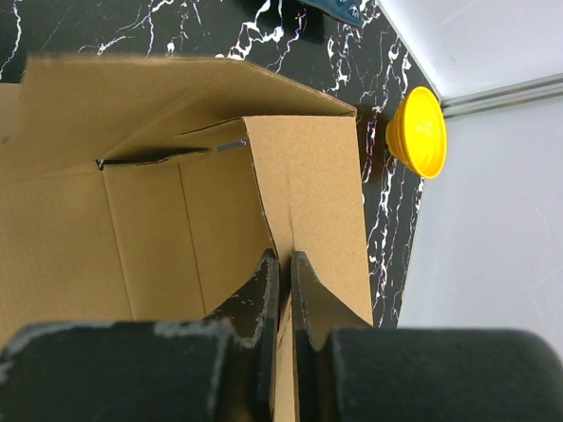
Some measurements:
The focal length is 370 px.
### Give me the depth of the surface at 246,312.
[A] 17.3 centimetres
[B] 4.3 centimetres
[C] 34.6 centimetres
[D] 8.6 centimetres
D

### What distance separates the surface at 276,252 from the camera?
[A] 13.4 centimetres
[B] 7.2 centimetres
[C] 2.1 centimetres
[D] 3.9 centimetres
A

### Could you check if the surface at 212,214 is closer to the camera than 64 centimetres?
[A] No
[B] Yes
B

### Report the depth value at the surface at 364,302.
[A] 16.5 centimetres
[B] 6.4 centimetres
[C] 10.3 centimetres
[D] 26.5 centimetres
A

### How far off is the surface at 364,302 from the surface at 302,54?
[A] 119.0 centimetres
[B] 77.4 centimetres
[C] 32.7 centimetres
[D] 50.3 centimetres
C

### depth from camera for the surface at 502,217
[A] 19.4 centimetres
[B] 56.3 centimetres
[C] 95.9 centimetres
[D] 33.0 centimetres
B

